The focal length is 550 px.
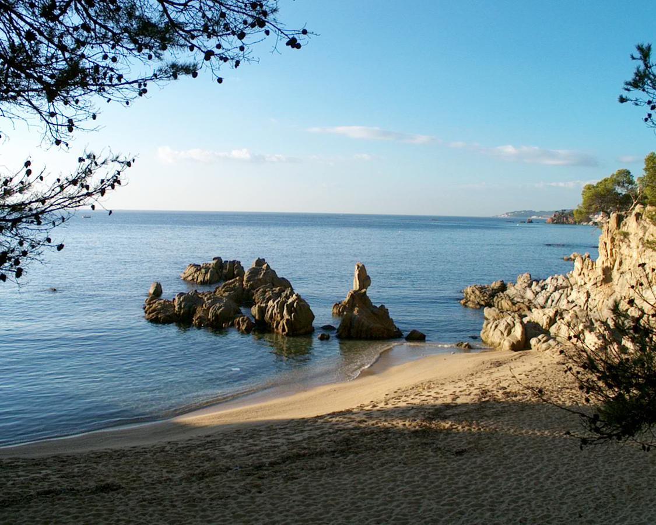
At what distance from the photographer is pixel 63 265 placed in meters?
69.0

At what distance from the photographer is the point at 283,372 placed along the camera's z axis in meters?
25.6

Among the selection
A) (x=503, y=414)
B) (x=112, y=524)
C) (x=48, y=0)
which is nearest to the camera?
(x=48, y=0)

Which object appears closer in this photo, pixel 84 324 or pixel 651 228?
pixel 651 228

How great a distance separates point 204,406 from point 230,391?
2191 mm

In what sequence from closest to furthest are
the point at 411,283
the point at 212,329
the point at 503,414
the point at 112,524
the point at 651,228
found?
the point at 112,524 → the point at 503,414 → the point at 651,228 → the point at 212,329 → the point at 411,283

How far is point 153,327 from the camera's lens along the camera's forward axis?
34.9 metres

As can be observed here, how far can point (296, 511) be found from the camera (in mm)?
9906

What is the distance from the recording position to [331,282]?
189 feet

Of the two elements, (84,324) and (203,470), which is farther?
(84,324)

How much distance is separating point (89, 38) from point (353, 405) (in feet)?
46.2

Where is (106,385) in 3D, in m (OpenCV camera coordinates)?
(-9.17, 5.10, 22.70)

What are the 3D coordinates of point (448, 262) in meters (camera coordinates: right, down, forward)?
(17.24, 0.04, 78.75)

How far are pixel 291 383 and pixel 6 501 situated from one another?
14466mm

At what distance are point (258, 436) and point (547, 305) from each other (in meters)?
29.4

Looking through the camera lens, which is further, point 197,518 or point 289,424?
point 289,424

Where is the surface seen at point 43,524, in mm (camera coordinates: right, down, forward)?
(-4790, 4412, 9234)

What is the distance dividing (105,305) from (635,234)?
1437 inches

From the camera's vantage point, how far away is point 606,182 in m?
45.3

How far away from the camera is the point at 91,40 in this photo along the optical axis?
26.5 feet

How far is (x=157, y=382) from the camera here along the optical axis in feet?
77.3

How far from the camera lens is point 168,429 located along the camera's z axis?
17.7 meters

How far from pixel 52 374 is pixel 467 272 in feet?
175
